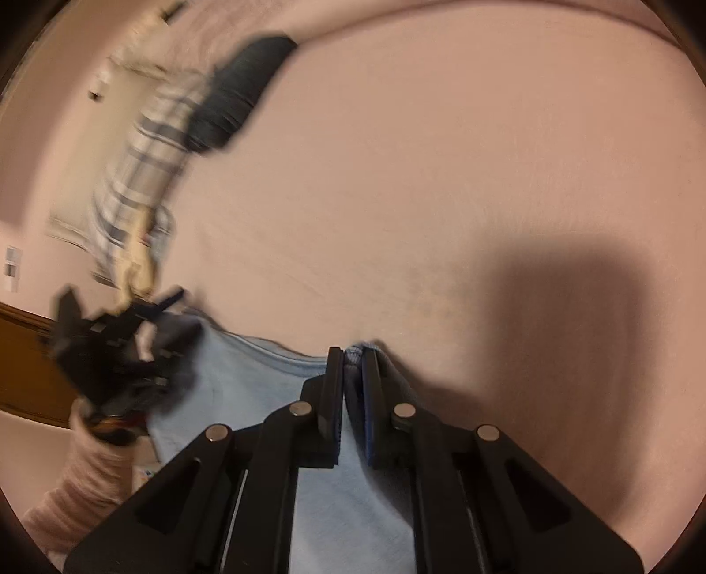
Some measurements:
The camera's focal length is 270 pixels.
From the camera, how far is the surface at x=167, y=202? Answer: about 48.2 cm
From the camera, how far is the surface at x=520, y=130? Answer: about 10.9 cm
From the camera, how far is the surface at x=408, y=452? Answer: about 6.2 cm
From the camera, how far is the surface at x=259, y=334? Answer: about 18.5 cm
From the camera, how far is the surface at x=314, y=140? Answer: about 20.9 cm
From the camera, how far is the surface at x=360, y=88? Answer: about 20.0 cm
